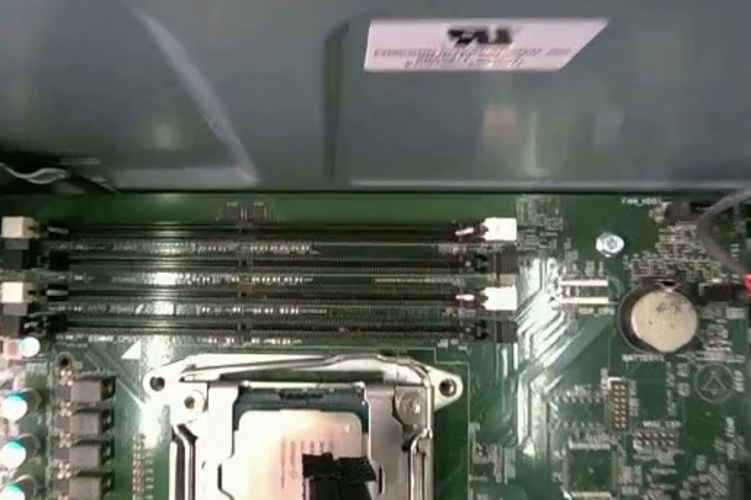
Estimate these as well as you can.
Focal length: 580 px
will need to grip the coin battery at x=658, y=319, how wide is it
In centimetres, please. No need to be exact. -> 2 cm, roughly.
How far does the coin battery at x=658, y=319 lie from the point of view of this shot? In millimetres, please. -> Roughly 178 mm.
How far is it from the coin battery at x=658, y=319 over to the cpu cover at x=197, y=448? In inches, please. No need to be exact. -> I get 6 in.
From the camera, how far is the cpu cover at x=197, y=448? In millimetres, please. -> I'd estimate 183 mm.
